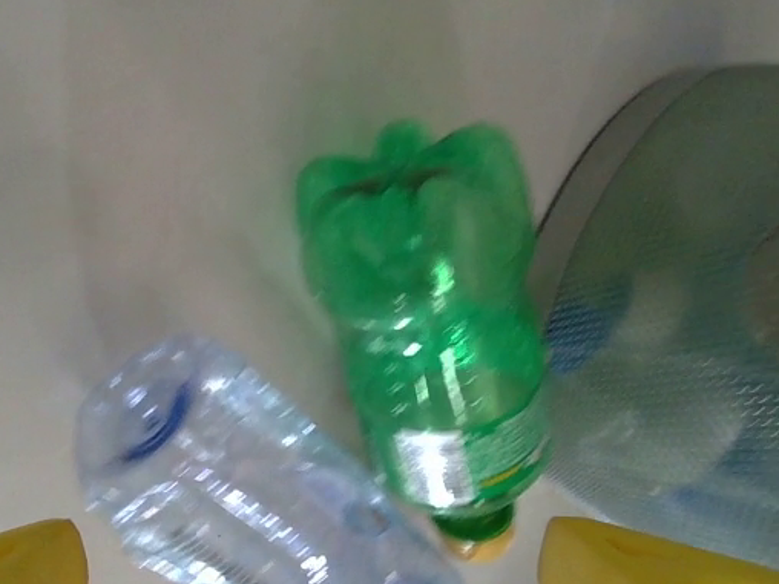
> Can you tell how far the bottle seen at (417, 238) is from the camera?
The camera is 0.139 metres from the bottle seen at (417, 238).
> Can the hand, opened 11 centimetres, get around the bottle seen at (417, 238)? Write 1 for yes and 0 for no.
1
